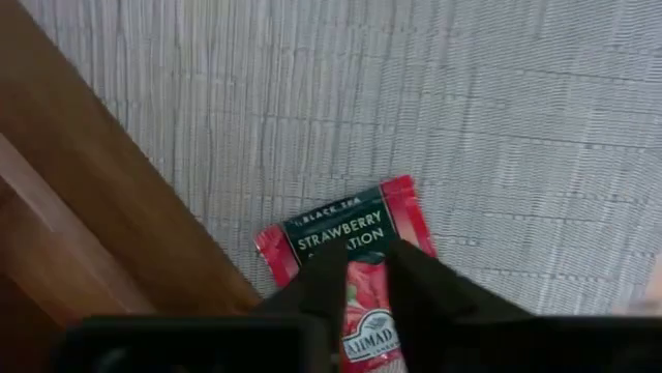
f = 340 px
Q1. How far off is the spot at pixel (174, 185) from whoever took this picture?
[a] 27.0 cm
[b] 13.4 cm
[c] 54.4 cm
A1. [b]

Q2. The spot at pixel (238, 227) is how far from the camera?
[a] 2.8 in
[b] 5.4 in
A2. [b]

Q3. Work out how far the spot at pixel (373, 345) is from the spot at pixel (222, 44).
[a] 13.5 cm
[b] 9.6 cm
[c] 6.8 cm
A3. [a]

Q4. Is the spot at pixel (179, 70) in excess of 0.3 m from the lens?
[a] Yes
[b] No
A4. [b]

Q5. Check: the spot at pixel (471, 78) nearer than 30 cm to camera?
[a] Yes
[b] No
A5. [a]

